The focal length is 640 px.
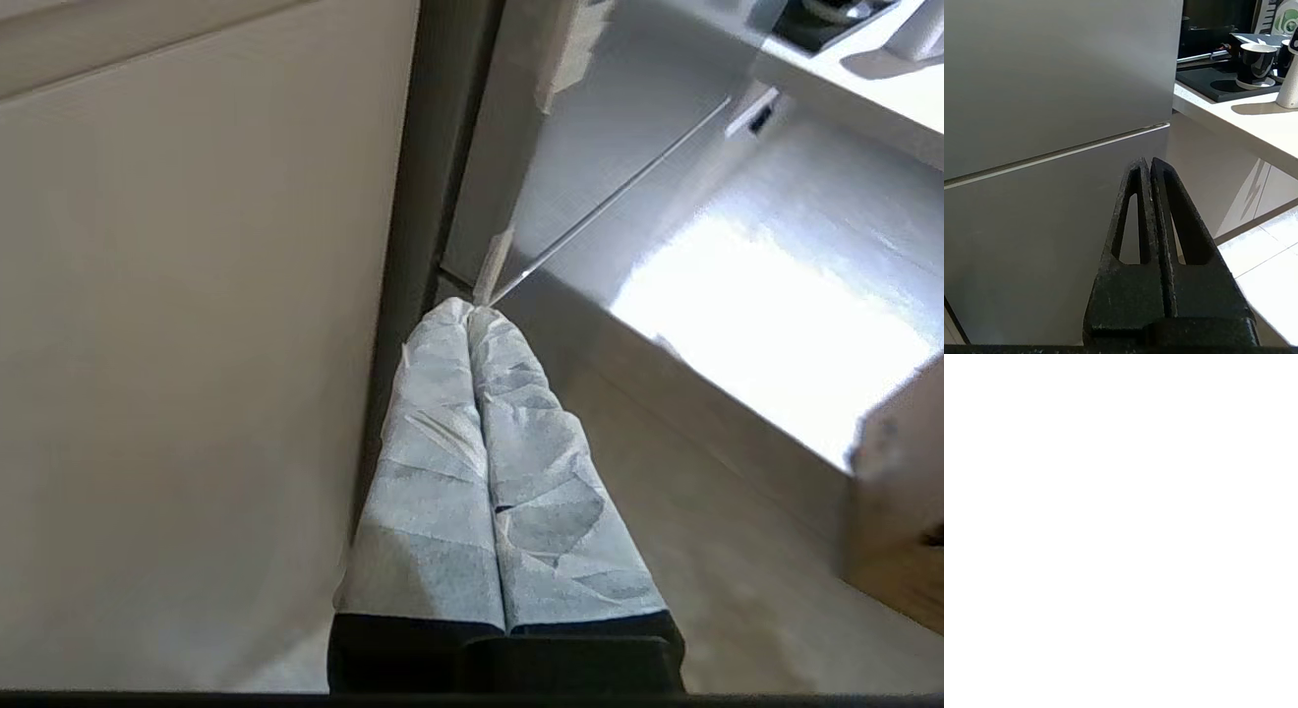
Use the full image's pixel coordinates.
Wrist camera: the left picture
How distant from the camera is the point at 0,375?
30.5cm

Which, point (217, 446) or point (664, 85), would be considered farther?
point (664, 85)

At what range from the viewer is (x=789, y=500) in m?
1.534

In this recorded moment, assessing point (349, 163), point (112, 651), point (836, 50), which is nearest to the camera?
point (349, 163)

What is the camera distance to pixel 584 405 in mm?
1542

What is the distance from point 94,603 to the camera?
503 mm

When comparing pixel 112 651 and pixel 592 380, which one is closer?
pixel 112 651

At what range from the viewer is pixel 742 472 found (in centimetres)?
154.6

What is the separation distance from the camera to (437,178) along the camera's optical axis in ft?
1.761

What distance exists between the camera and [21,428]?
1.100ft

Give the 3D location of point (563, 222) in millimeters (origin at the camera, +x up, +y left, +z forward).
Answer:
(128, -86, 636)

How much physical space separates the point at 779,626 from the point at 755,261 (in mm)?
1057

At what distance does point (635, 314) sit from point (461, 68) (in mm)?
1354

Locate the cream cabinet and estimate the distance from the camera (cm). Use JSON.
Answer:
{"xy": [75, 374], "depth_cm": 34.6}

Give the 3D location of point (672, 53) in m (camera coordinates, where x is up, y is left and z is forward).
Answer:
(0.271, -0.178, 0.598)

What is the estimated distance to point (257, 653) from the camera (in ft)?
3.229

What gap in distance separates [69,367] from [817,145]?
2.639 meters

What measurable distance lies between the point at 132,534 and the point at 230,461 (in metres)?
0.099
